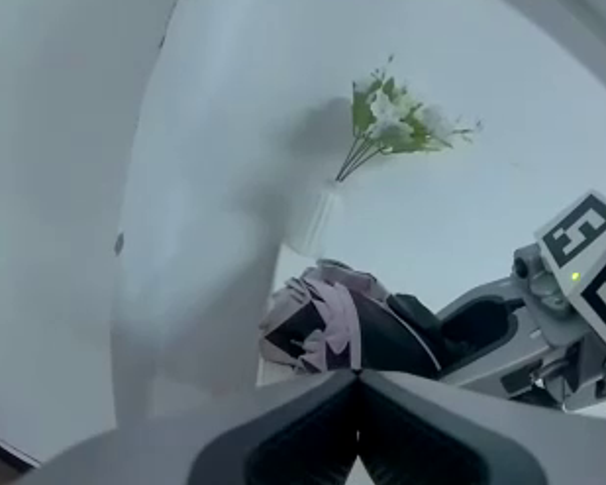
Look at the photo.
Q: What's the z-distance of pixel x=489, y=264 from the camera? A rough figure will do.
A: Pixel x=489, y=264 sits about 55 centimetres away.
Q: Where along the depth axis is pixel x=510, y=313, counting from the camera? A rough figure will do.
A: Maybe 19 centimetres.
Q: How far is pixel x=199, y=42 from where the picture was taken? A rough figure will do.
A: About 34 centimetres.
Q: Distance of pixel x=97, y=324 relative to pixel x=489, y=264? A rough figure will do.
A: I get 70 centimetres.
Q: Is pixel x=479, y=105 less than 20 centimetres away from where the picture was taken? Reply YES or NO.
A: NO
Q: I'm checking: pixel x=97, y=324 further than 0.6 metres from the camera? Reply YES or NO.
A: NO
